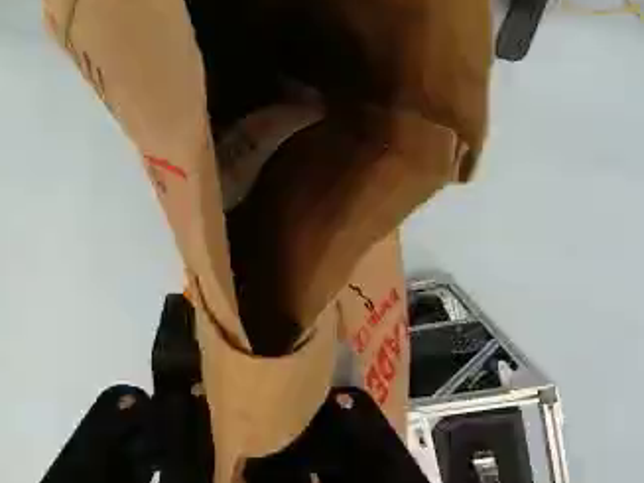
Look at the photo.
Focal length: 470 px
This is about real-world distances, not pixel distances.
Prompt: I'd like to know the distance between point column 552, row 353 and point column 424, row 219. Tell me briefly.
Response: Looks like 1.6ft.

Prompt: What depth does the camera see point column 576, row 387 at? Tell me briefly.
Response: Maybe 4.6ft.

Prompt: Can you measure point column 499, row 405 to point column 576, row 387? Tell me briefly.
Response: 2.5ft or so.

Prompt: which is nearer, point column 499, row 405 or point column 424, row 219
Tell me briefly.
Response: Point column 499, row 405 sits closer.

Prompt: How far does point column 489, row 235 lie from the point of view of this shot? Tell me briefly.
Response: Approximately 4.2ft.

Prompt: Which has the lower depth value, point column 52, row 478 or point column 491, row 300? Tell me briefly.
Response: That's point column 52, row 478.

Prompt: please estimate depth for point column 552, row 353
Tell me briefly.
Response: Approximately 4.5ft.

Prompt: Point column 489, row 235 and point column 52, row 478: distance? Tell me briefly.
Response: About 4.2ft apart.

